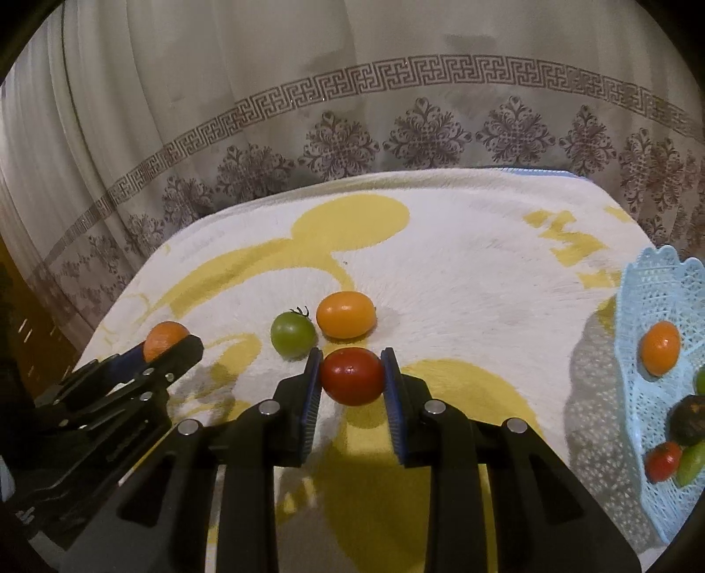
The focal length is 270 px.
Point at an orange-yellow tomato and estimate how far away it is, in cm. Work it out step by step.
Location: (346, 315)
Opposite edges: (316, 318), (375, 311)
Size in pixels = sqrt((375 - 316)^2 + (318 - 311)^2) = 59 px
True size: about 4.4 cm
Distance from the camera = focal length * true size / size in pixels = 270 * 4.4 / 59 = 20.1 cm
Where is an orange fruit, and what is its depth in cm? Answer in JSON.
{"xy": [165, 335], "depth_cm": 14.4}
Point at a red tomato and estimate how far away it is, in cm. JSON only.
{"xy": [351, 373], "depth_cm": 10.4}
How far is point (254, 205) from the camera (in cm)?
42.6
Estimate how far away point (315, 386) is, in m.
0.09
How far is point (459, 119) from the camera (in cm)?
34.4
